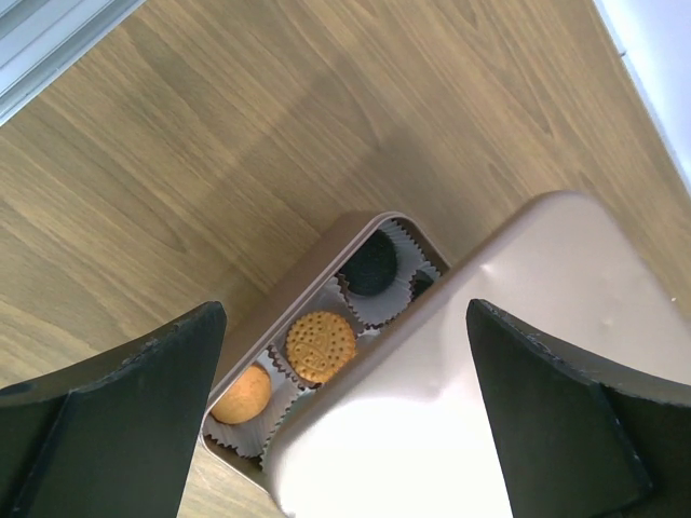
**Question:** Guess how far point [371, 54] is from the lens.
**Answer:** ~12.1 inches

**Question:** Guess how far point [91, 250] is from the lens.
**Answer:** ~9.8 inches

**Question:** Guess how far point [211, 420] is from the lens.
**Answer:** ~10.3 inches

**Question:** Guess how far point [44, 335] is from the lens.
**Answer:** ~9.6 inches

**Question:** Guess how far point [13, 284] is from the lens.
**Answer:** ~9.2 inches

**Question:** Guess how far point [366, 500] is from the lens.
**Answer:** ~6.6 inches

